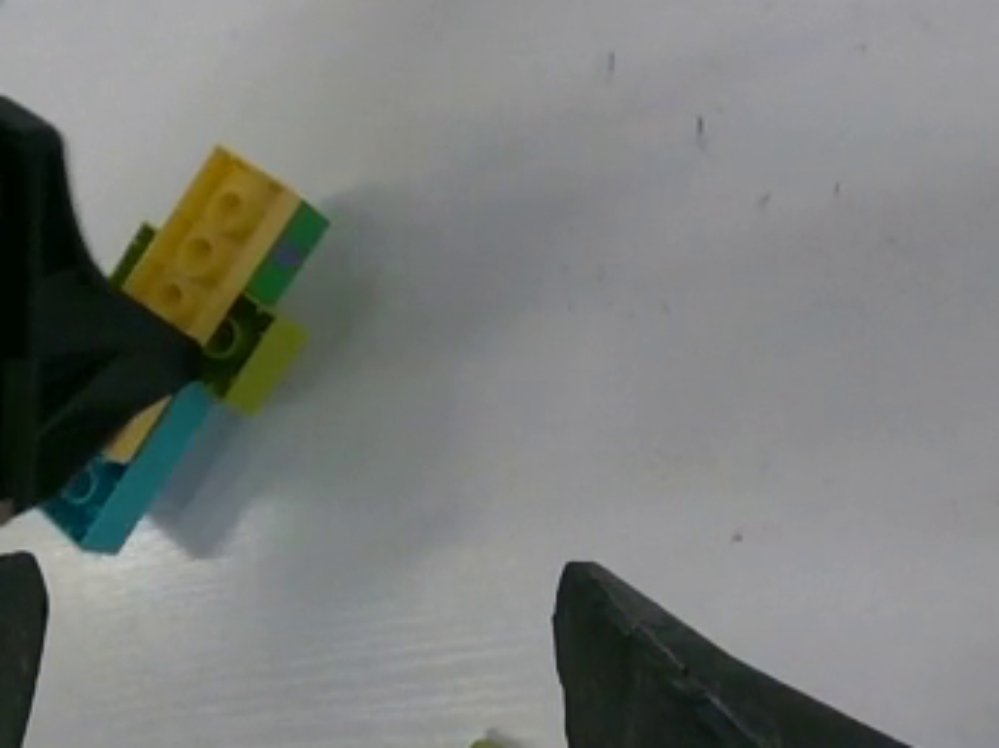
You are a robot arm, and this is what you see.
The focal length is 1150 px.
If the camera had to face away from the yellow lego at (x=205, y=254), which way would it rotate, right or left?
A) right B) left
A
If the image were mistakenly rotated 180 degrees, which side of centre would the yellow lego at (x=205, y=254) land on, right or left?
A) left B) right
B
